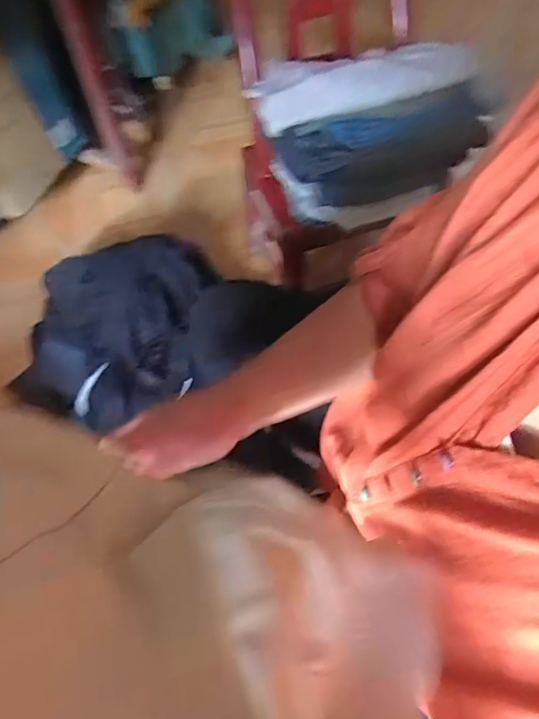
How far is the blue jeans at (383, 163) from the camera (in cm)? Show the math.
Endpoints: (283, 186), (492, 132)
True size ≈ 39.4 cm
Apparent size = √((492 − 283)² + (186 − 132)²) = 216 px
Focal length ≈ 460 px
Depth = focal length × true size ÷ apparent size = 460 × 39.4 ÷ 216 = 83.9 cm
